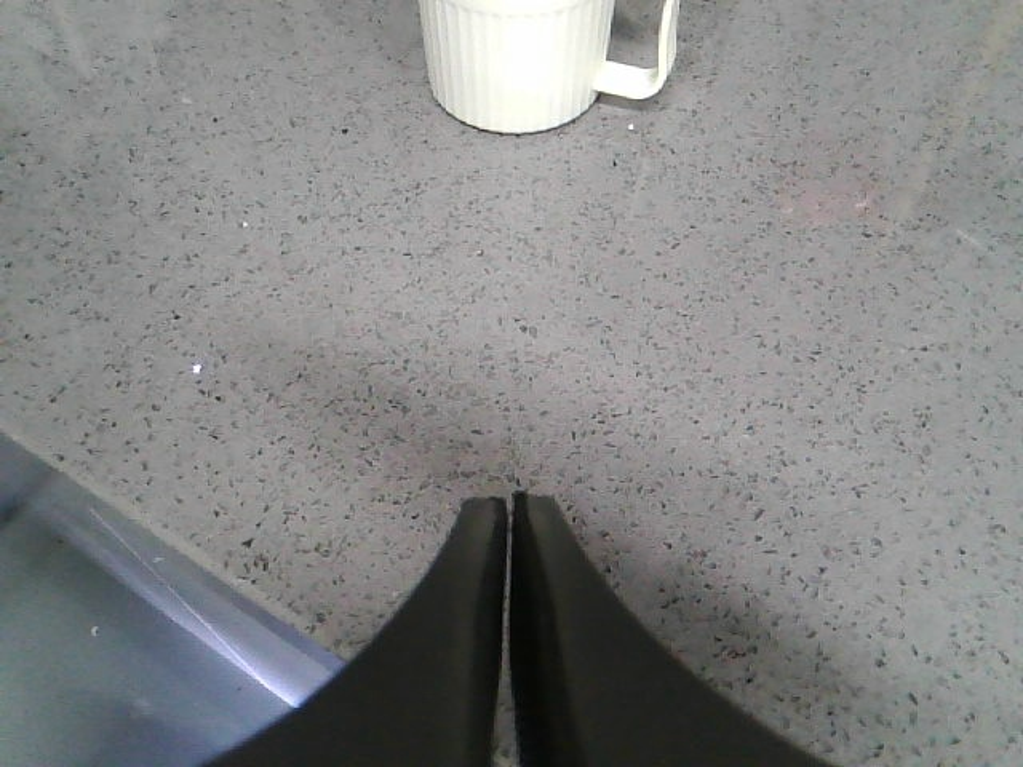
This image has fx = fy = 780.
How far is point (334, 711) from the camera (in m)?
0.063
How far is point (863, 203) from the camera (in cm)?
30.5
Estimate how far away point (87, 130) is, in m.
0.325
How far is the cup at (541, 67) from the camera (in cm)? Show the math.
Physical size ≈ 9.8 cm
Endpoints: (427, 67), (670, 67)
Size in the image = 670 - 427 = 243 px
Depth = focal length · physical size / size in the image = 780 · 9.8 / 243 = 31.5 cm
